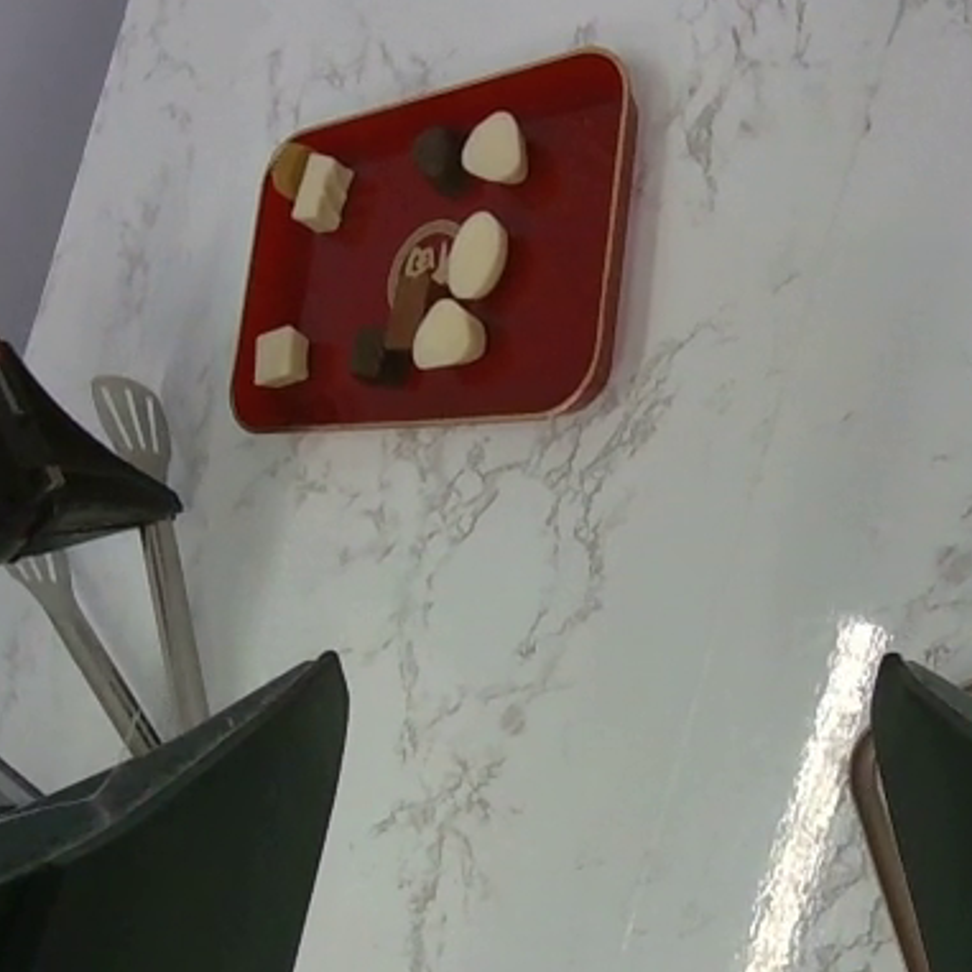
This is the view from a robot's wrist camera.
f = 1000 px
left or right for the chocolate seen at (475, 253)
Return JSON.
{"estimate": "left"}

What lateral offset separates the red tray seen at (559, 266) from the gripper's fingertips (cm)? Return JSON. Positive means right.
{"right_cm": -2.2}

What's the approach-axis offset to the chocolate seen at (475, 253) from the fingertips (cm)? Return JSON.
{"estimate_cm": 31.3}

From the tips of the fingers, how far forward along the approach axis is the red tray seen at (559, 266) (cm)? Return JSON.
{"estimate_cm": 30.5}

